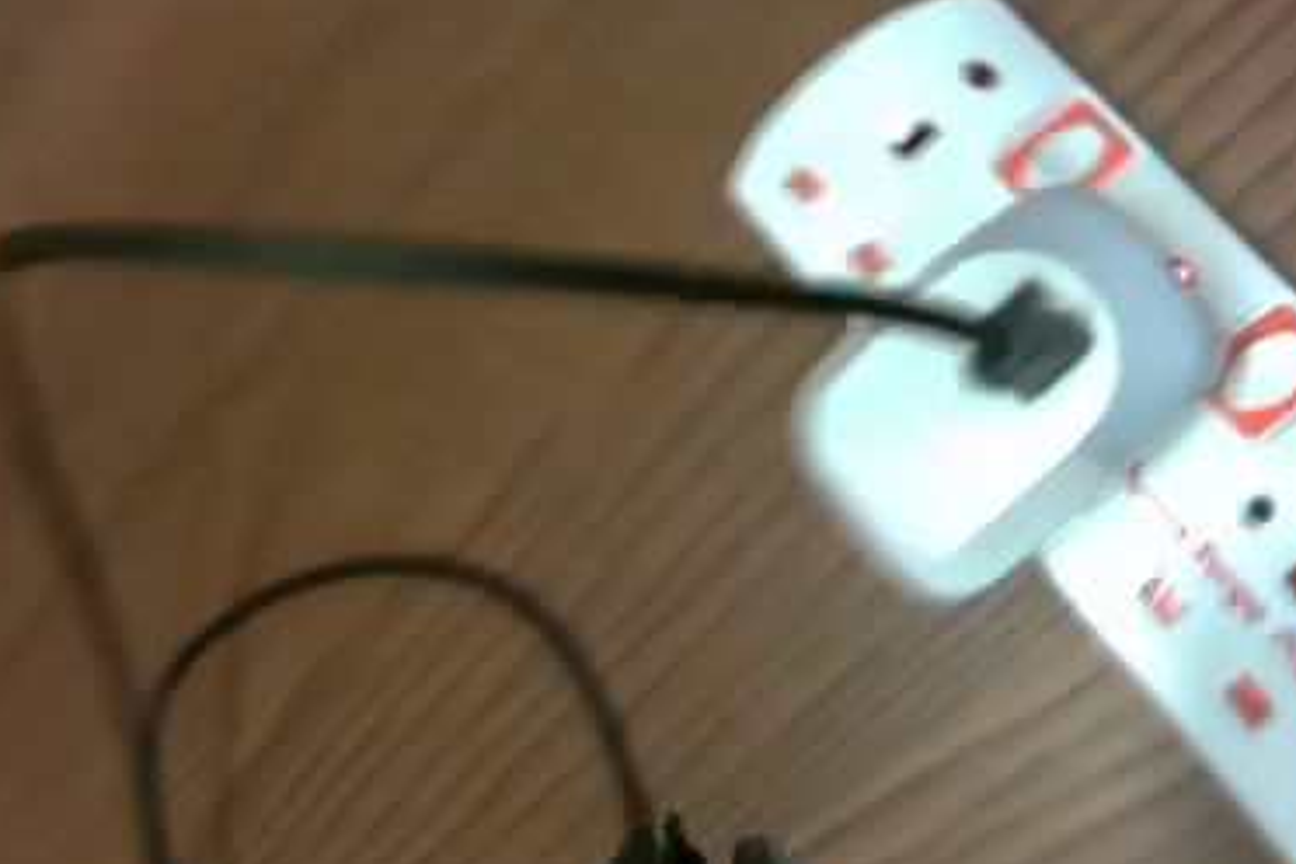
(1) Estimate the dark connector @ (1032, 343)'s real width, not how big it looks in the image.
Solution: ~1.6 centimetres
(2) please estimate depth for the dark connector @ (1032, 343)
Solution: ~17.9 centimetres
